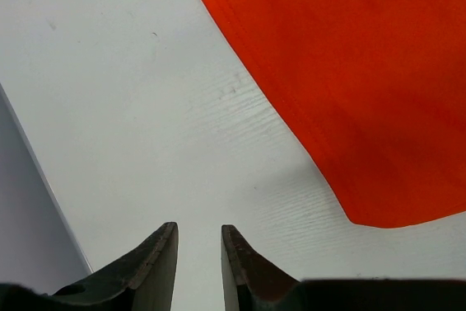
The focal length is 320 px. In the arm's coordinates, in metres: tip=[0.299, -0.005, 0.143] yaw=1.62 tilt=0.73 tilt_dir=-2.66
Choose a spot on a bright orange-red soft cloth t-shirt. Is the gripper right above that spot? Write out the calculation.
Bright orange-red soft cloth t-shirt: at (368, 73)
Spot straight below the gripper: (260, 179)
Gap right in the image ≈ 0.073 m
Gap up in the image ≈ 0.080 m
Image right, in the arm's axes = (cos(yaw), sin(yaw)) = (cos(1.62), sin(1.62)) = (-0.049, 0.999)
Image up, in the arm's axes = (-sin(yaw), cos(yaw)) = (-0.999, -0.049)
Move = gap right × image right + gap up × image up = 0.073 × (-0.049, 0.999) + 0.080 × (-0.999, -0.049) = (-0.083, 0.069) m
New position = tip + move = (0.299, -0.005) + (-0.083, 0.069) = (0.216, 0.064) m
Distance to move = √((-0.083)² + 0.069²) = 0.108 m
Lined up (within 0.02 m)? 0.108 ≥ 0.02, so no
